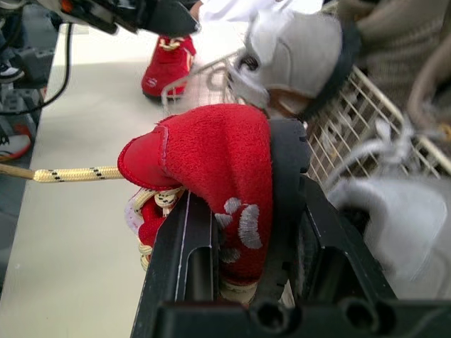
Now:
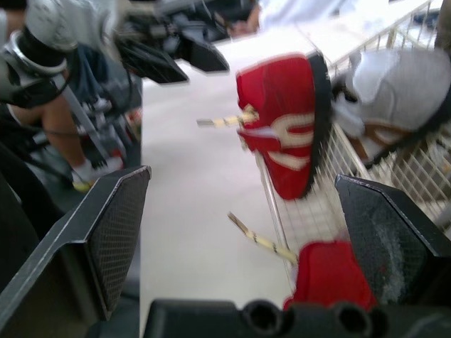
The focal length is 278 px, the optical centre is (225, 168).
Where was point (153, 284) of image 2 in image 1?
[26, 265]
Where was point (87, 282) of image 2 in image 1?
on the gripper
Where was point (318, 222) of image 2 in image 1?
hidden
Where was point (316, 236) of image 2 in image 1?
hidden
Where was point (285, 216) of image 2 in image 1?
hidden
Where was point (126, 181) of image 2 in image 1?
on the gripper
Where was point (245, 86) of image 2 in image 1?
moved
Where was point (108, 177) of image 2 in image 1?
on the gripper
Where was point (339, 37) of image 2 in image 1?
hidden
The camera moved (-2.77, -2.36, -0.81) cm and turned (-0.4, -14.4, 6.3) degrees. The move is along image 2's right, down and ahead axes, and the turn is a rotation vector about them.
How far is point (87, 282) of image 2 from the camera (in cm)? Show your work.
Same point in image 1: it moves with the camera, so can't triangulate
Depth by eye ≈ 6.3 cm
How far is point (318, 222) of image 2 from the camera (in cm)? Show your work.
Same point in image 1: hidden, so can't triangulate
Depth by eye ≈ 30.0 cm
